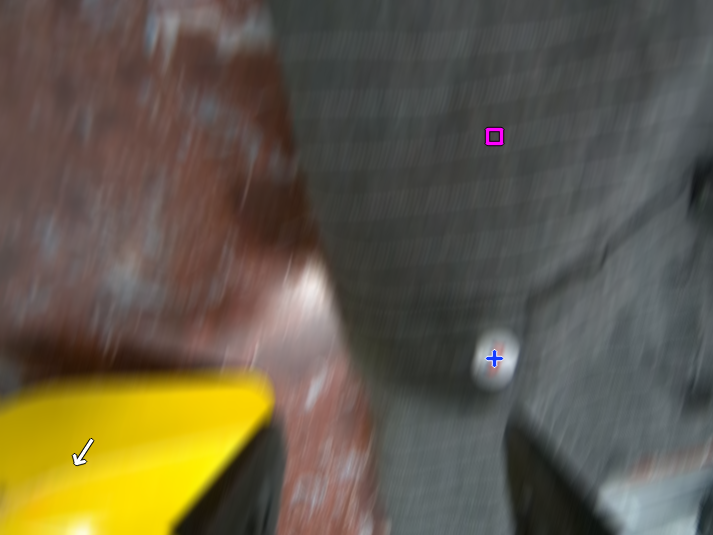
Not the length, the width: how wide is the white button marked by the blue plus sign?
around 1.4 centimetres
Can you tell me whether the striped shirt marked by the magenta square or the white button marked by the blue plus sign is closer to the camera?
the striped shirt
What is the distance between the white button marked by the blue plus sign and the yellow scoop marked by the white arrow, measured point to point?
around 11.7 centimetres
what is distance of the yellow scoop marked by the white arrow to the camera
around 9.3 centimetres
